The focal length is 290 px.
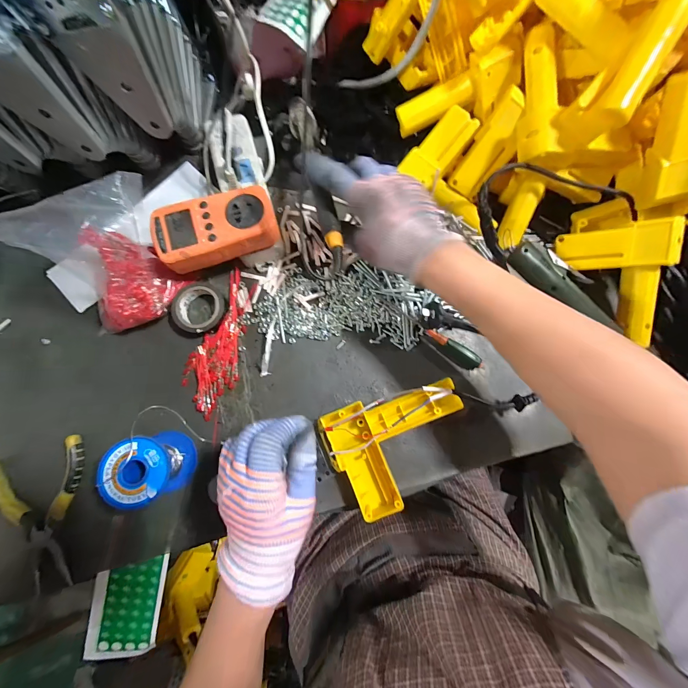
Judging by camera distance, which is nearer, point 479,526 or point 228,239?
point 228,239

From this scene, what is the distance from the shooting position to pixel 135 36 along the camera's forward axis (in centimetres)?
25.4

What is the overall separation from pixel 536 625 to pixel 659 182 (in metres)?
0.42

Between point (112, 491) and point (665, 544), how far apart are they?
408 millimetres

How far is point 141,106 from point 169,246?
13.9cm

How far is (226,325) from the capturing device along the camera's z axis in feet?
1.16

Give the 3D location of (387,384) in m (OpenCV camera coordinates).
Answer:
(0.052, 0.048, 0.351)

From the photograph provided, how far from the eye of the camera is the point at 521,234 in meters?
0.37

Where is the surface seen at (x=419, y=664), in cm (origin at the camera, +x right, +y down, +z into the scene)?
(5.5, 23.3, 21.4)

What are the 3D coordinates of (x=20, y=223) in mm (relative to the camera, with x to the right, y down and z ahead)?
(-278, -104, 253)

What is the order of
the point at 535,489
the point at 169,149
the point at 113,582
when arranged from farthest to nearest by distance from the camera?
the point at 535,489, the point at 169,149, the point at 113,582

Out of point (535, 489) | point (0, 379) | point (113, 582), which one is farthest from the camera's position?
point (535, 489)

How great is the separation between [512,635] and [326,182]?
381 mm

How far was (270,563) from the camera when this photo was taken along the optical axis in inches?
8.37

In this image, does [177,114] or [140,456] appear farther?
[177,114]

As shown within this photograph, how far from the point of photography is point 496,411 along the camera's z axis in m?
0.35

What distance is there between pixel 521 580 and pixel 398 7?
2.313 feet

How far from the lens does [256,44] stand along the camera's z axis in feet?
1.22

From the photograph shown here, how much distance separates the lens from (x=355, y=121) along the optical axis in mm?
406

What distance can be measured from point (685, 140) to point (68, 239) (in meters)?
0.60

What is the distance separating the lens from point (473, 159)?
36.0 centimetres

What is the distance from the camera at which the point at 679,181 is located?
0.29 metres
